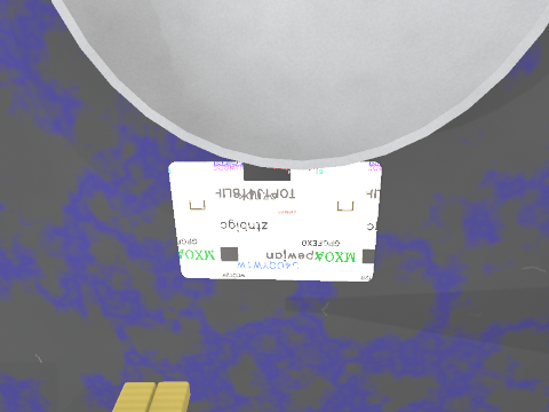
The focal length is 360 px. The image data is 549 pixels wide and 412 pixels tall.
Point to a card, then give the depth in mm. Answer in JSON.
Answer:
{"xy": [276, 221], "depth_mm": 152}

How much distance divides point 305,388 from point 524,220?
0.421 feet

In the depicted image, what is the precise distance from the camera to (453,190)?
142 millimetres

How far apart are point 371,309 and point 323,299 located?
2.3cm

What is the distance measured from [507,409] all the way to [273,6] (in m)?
0.213

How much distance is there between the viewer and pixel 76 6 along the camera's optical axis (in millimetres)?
105

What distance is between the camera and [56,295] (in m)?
0.176

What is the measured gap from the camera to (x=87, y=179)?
15.3 cm

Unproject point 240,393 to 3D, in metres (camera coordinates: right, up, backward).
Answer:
(-0.017, -0.098, -0.188)

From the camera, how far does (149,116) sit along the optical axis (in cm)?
11.2

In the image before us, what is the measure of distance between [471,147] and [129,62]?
12.5cm

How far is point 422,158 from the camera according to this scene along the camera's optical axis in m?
0.139

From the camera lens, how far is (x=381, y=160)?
141 millimetres

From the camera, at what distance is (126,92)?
4.33 inches

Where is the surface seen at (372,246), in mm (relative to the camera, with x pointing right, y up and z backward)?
(42, -17, -152)
